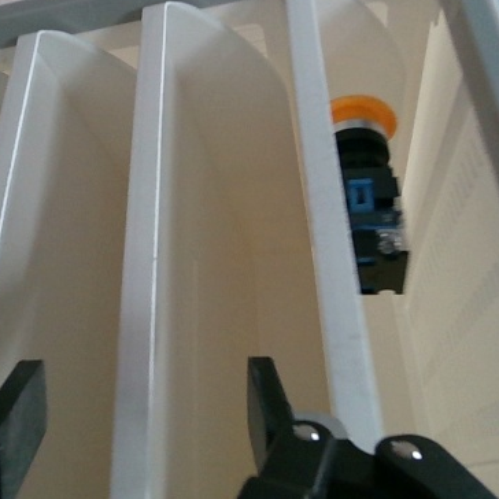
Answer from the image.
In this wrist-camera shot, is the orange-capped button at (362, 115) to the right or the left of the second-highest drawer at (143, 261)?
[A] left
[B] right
[B]
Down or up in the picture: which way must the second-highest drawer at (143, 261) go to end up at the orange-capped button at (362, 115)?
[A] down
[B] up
[B]
